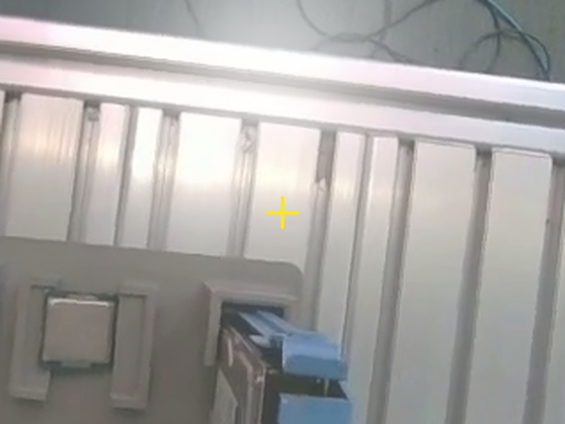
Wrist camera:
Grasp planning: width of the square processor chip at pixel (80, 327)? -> Roughly 3.2 centimetres.
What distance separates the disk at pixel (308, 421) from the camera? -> Roughly 19.4 centimetres.
